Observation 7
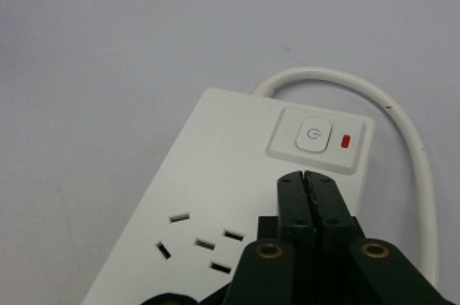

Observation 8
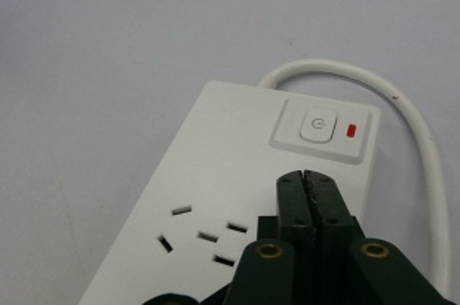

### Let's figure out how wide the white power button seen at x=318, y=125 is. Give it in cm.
1.3

